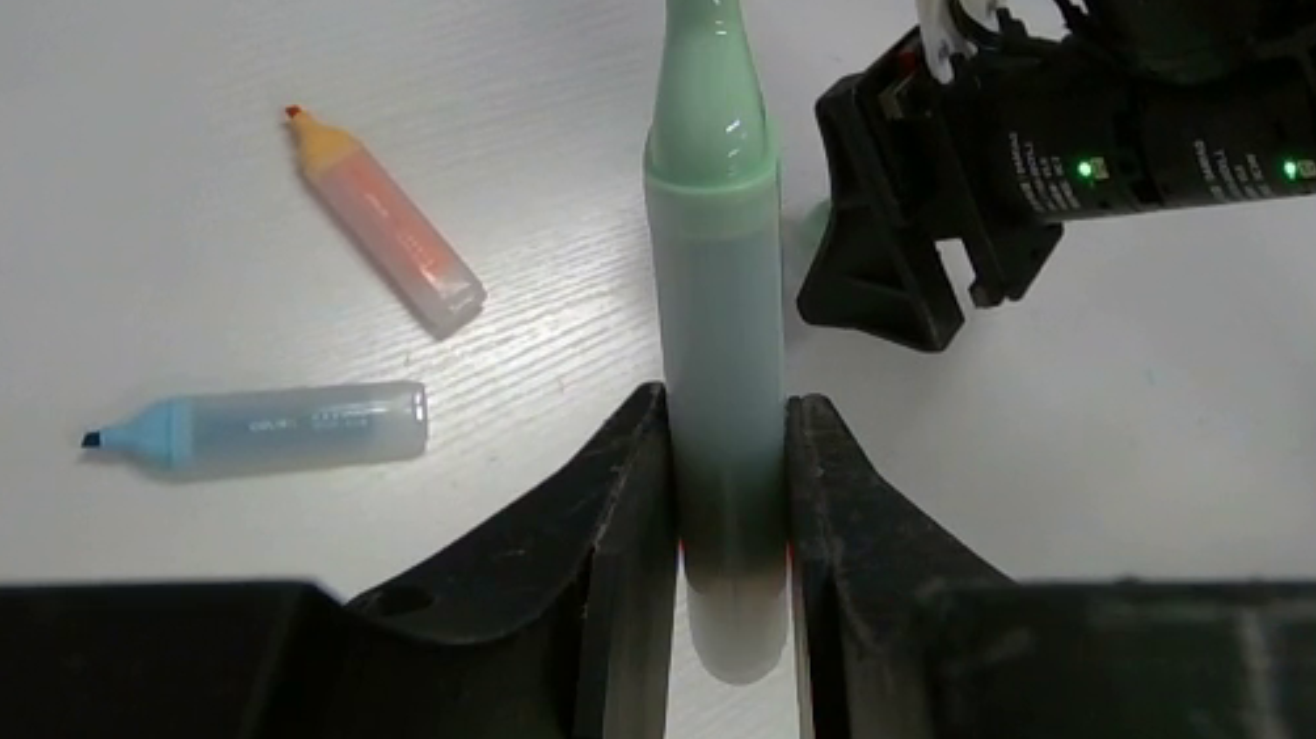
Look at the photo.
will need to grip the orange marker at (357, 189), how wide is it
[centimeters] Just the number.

2.3

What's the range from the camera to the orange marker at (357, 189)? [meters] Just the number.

0.371

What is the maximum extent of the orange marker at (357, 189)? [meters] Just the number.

0.103

